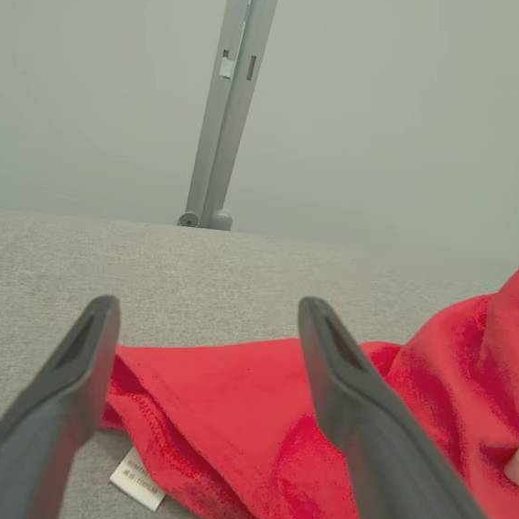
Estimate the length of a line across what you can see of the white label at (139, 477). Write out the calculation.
Actual span ≈ 2.5 cm
Edges: (120, 463), (164, 495)
Span in pixels = √((164 - 120)² + (495 - 463)²) = 54 px
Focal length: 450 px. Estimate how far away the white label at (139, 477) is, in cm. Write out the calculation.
Distance = focal length · actual span / span in pixels = 450 · 2.5 / 54 = 20.8 cm
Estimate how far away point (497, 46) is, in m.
0.676
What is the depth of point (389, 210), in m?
0.841
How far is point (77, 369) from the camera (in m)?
0.086
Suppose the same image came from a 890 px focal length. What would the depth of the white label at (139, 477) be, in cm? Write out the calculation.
Distance = focal length · actual span / span in pixels = 890 · 2.5 / 54 = 41.2 cm
